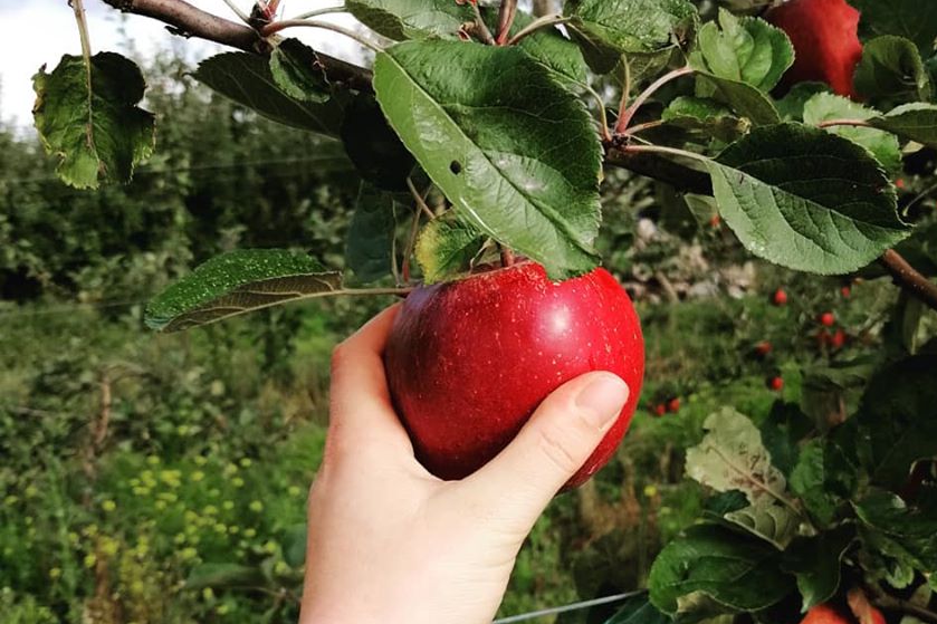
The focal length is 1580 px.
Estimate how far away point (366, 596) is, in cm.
50.7
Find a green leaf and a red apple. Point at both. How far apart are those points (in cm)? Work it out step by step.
Green leaf: pixel (499, 145), depth ≈ 39.8 cm
Red apple: pixel (505, 360), depth ≈ 50.2 cm
Offset across the image ≈ 5.2 cm
Depth offset = 50.2 − 39.8 = 10.4 cm
Straight-line distance = √(offset across the image² + depth offset²) = √(5.2² + 10.4²) = 11.6 cm
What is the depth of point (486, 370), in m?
0.503
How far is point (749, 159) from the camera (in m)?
0.464
